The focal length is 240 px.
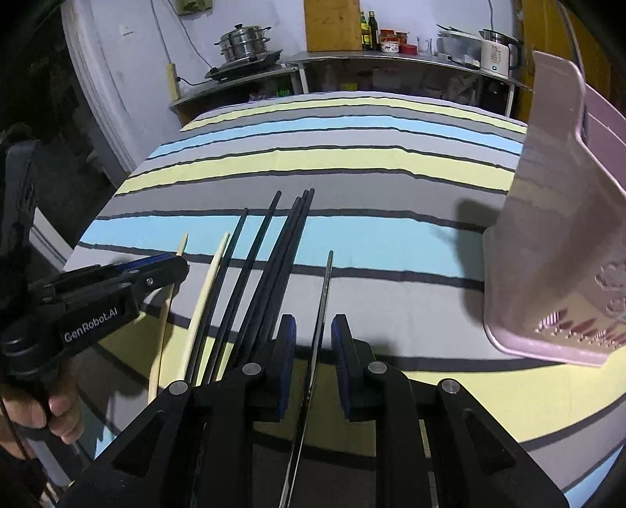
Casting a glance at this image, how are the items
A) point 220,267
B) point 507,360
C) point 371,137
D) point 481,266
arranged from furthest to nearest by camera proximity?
point 371,137 → point 220,267 → point 481,266 → point 507,360

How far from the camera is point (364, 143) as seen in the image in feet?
0.769

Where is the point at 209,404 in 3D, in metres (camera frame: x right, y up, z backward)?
(-0.033, -0.047, -0.064)

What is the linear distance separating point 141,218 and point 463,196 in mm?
335

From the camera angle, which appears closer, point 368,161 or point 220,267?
point 220,267

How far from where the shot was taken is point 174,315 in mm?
148

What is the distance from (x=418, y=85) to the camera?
1011 mm

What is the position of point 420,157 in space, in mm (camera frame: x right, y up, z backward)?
(110, 105, -209)

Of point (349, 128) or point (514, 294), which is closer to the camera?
point (514, 294)

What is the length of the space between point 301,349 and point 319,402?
31mm

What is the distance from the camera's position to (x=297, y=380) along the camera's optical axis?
0.113 metres

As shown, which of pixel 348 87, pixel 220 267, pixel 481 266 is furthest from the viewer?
pixel 348 87

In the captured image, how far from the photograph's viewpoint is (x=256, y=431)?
99mm

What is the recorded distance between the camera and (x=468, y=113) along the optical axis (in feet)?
0.949

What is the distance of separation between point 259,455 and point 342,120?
35.5 cm

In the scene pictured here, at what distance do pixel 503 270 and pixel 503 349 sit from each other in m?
0.045

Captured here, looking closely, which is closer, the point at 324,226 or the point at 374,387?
the point at 374,387

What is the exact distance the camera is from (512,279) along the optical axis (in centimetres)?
9.3

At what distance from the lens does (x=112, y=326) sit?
0.252 ft

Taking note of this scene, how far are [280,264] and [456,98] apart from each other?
58.74 inches

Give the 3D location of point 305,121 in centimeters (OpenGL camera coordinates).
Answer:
(-0.8, 19.7, -29.7)

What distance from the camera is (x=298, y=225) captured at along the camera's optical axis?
0.576ft

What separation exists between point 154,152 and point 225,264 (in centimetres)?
38.2
